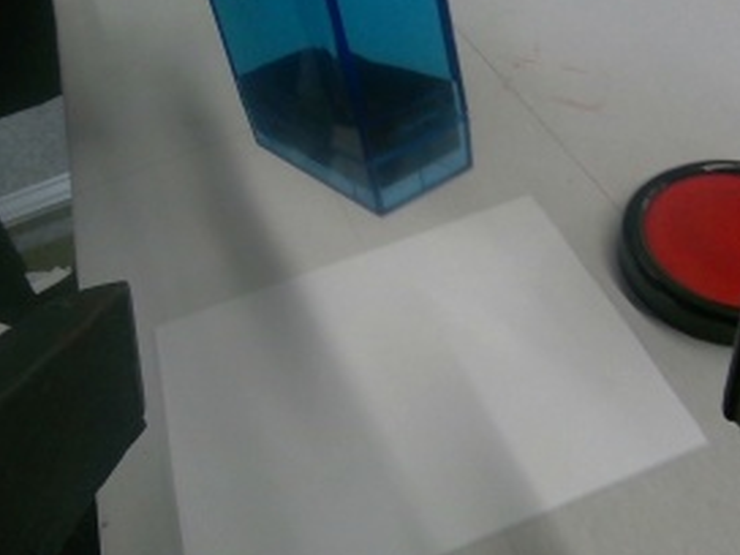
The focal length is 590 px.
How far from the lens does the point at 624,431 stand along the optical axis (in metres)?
0.169

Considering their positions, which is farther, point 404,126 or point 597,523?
point 597,523

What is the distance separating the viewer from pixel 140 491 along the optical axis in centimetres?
18.0

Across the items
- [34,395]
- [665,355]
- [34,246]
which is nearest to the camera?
[34,395]

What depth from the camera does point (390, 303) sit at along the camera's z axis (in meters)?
0.205

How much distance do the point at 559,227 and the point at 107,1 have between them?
0.998 ft

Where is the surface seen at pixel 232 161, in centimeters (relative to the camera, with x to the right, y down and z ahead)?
(-6.0, -5.1, 25.8)

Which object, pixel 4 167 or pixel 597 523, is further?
pixel 4 167

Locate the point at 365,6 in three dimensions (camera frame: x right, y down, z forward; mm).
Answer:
(-1, -38, 81)

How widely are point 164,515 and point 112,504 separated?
0.017m

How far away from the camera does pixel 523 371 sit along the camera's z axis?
18.4 centimetres

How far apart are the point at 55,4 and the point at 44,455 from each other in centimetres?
38.1

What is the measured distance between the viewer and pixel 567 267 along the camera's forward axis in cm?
20.3

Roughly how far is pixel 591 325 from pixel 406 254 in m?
0.068

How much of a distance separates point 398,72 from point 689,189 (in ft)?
0.507

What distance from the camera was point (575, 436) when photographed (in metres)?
0.170

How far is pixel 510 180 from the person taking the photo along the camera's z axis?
0.229m

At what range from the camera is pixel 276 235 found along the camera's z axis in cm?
23.0

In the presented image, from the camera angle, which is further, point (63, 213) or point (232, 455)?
point (63, 213)

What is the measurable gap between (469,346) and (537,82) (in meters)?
0.135

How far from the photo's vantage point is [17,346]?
6.9cm

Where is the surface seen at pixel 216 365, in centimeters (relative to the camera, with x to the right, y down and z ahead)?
(-5.2, 3.0, 20.1)

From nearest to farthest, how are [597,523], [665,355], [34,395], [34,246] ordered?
[34,395] < [597,523] < [665,355] < [34,246]
